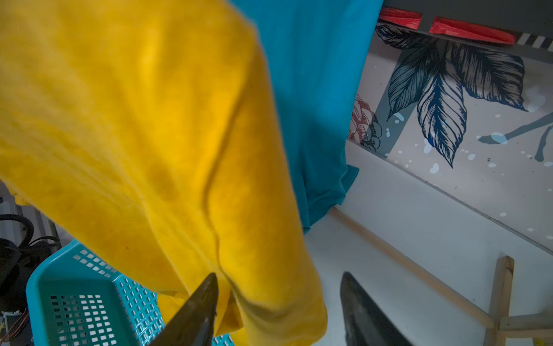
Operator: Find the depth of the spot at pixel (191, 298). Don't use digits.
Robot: eight centimetres
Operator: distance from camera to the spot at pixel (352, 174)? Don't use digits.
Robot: fifty-two centimetres
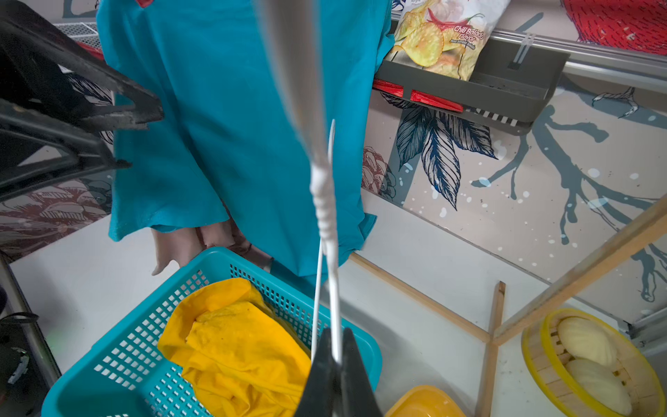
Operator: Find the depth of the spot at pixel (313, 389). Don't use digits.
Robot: six centimetres
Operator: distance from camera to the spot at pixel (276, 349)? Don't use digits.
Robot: thirty-three centimetres
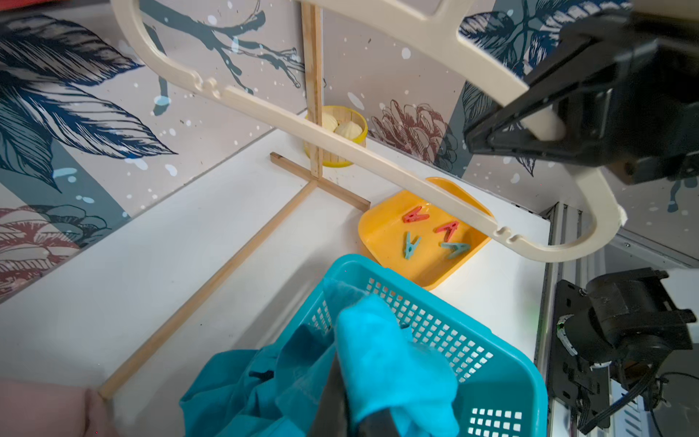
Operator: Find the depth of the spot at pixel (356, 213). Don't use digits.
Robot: fifty-two centimetres
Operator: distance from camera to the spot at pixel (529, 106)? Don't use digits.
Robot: fifteen centimetres
